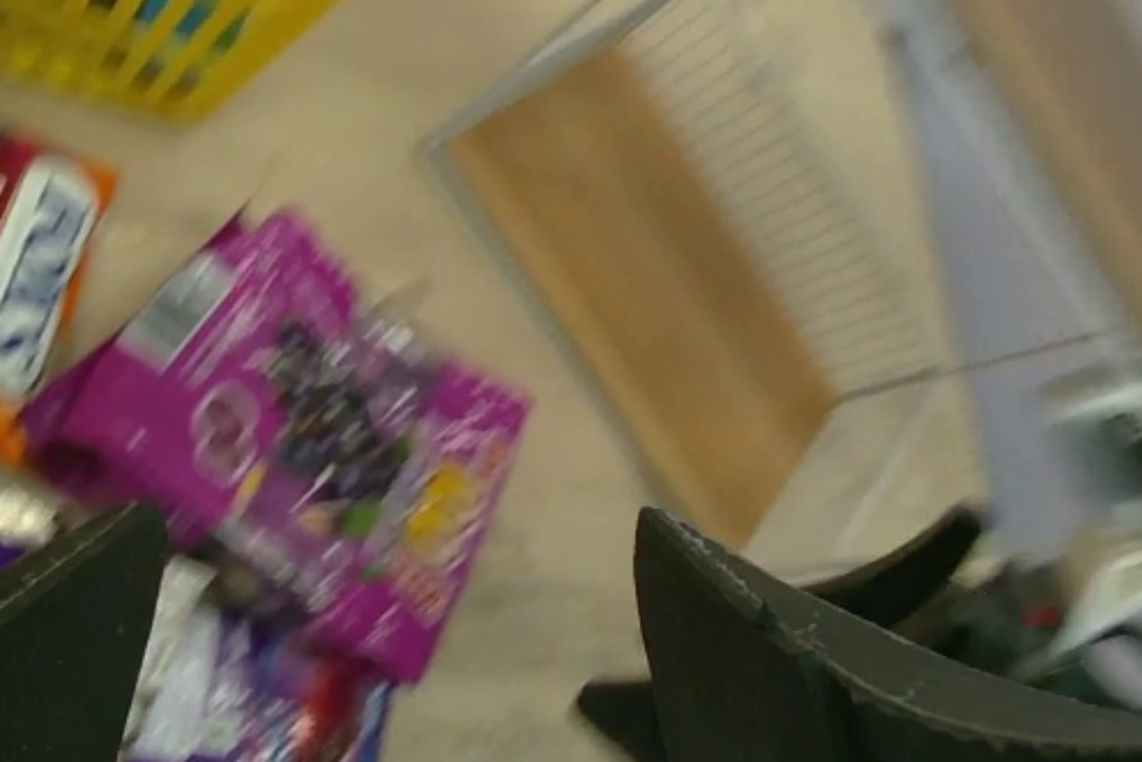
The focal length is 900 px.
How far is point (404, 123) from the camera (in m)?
0.479
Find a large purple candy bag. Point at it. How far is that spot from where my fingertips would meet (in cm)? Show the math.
Where the fingertips would meet: pixel (395, 529), depth ≈ 14.8 cm
Large purple candy bag: pixel (288, 420), depth ≈ 33.9 cm
Ahead = object depth − fingertip depth = 33.9 − 14.8 = 19.1 cm
Right of the fingertips ≈ -5.1 cm
Down from the fingertips ≈ -0.9 cm
Straight-line distance = √(ahead² + right² + down²) = √(19.1² + (-5.1)² + (-0.9)²) = 19.8 cm
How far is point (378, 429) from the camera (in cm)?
35.7
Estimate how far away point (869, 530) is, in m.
0.620
